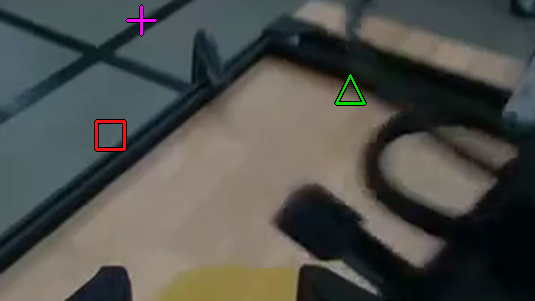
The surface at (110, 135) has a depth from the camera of 1.84 m.
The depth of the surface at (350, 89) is 0.79 m.
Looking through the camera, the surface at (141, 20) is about 2.42 m away.
